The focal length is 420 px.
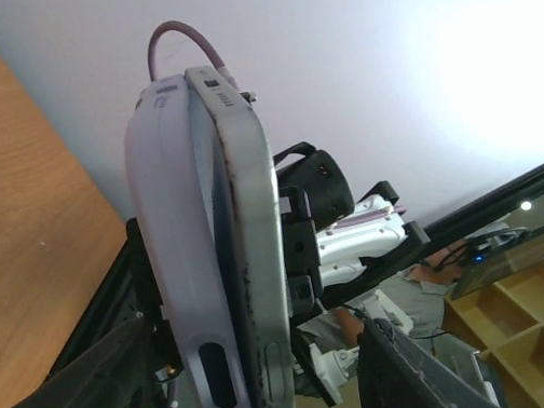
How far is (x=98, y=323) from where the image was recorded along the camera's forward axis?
519 millimetres

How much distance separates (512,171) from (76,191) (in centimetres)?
75.9

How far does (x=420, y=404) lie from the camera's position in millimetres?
62

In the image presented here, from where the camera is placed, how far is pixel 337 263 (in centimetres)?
46.1

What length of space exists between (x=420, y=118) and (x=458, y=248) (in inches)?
10.06

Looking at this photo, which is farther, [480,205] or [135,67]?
[480,205]

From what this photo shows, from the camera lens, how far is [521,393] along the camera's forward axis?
11.513ft

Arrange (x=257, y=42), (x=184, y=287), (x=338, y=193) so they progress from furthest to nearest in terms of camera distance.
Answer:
(x=257, y=42) > (x=338, y=193) > (x=184, y=287)

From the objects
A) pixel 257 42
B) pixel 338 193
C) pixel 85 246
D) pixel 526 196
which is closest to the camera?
pixel 338 193

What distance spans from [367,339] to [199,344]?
35mm

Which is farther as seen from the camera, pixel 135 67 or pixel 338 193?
pixel 135 67

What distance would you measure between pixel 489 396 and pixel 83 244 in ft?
2.00

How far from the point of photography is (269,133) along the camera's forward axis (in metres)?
0.73

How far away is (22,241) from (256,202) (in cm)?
49.1

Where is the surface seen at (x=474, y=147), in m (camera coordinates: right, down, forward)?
(0.362, -0.102, 0.769)

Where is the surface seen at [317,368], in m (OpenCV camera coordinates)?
(0.154, 0.555, 1.451)

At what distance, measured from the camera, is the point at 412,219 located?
80.5cm

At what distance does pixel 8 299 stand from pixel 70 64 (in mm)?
431

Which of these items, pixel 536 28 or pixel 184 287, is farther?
pixel 536 28

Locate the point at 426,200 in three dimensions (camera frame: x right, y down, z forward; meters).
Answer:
(0.288, -0.007, 0.801)

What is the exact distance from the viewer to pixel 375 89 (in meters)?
0.72

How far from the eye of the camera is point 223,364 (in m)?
0.08

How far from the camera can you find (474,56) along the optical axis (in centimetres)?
71.1
